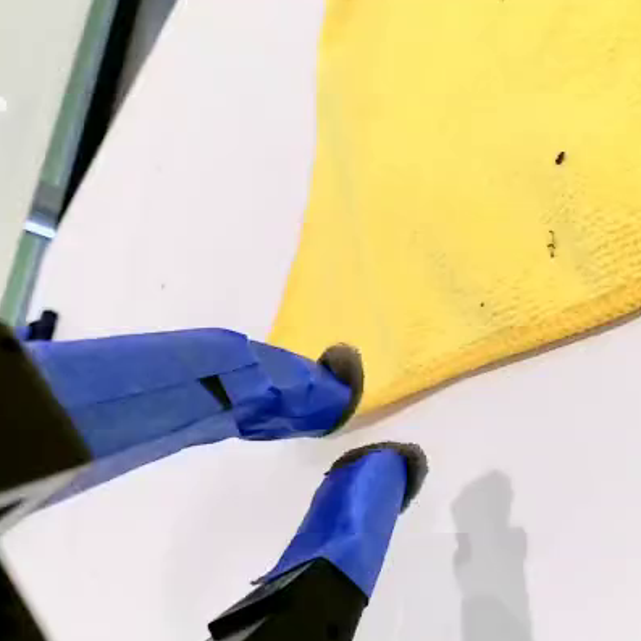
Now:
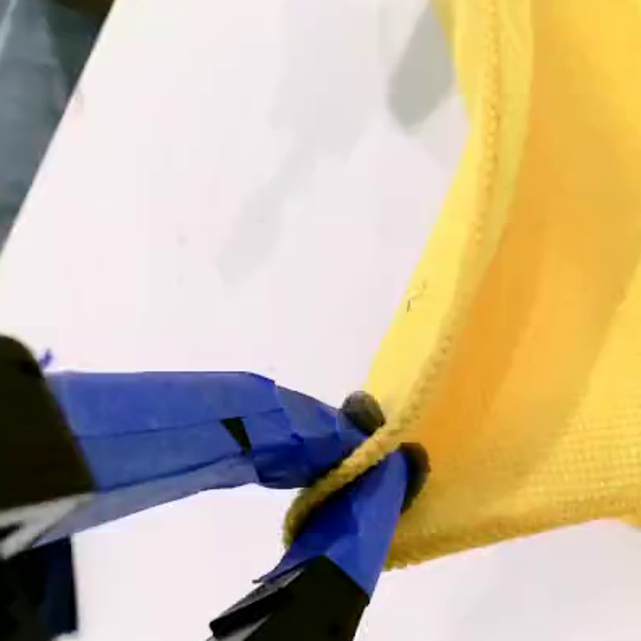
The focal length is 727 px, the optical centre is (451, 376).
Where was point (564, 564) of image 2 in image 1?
[246, 463]
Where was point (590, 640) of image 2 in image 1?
[242, 545]
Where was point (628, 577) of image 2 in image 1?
[286, 478]
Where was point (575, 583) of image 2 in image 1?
[249, 485]
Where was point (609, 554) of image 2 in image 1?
[279, 454]
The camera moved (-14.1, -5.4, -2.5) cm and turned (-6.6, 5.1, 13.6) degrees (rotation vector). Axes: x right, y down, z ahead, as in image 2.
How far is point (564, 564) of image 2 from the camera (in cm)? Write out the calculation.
Same point in image 1: (246, 463)
Lens distortion: small
Without the rotation = (246, 463) rotated by (6.6, -5.1, -13.6) degrees = (194, 435)
Shift in x = 194 - 564 = -370 px
Pixels from centre = 194 - 451 = -257 px
Depth = (focal length * move right - pixels from centre * move ahead) / shift = (727 * (-14.1) - (-257) * (-2.5)) / (-370) = (-10250.7 - 642.5) / (-370) = -10893.2 / (-370) = 29.4 cm
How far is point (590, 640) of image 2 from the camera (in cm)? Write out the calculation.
Same point in image 1: (242, 545)
Lens distortion: small
Without the rotation = (242, 545) rotated by (6.6, -5.1, -13.6) degrees = (213, 515)
Shift in x = 213 - 590 = -377 px
Pixels from centre = 213 - 451 = -238 px
Depth = (focal length * move right - pixels from centre * move ahead) / shift = (727 * (-14.1) - (-238) * (-2.5)) / (-377) = (-10250.7 - 595) / (-377) = -10845.7 / (-377) = 28.8 cm
